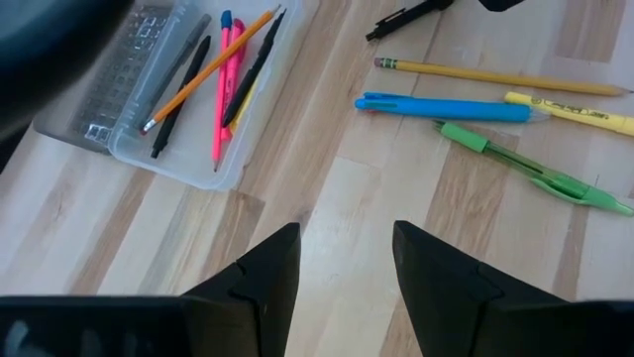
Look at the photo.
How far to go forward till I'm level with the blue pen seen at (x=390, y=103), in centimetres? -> 17.8 centimetres
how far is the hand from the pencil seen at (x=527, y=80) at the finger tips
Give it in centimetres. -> 22.9 centimetres
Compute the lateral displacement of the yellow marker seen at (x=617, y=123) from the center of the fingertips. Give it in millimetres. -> 197 millimetres to the right
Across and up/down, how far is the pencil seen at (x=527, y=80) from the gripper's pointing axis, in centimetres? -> 15.2 centimetres to the right, 4.5 centimetres up
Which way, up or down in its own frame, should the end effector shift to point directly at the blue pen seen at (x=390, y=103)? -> Up
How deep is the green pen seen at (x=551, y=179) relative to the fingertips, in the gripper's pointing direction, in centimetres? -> 11.5 centimetres
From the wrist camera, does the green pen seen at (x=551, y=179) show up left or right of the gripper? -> Right
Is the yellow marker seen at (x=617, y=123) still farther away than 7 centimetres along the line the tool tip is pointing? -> Yes
